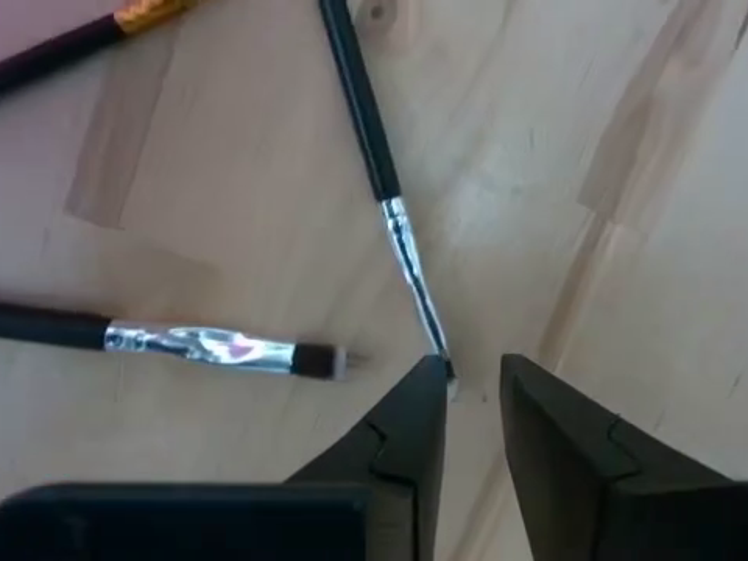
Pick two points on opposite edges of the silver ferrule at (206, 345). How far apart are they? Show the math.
Physical size ≈ 4.1 cm
Edge pixels: (107, 331), (292, 358)
Size in pixels = sqrt((292 - 107)^2 + (358 - 331)^2) = 187 px
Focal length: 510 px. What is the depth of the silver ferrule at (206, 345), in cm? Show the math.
Depth = focal length * physical size / size in pixels = 510 * 4.1 / 187 = 11.2 cm
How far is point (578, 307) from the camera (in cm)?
13.3
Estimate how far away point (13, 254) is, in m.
0.110
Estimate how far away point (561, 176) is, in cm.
12.6
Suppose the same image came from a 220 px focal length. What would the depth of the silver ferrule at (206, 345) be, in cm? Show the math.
Depth = focal length * physical size / size in pixels = 220 * 4.1 / 187 = 4.8 cm
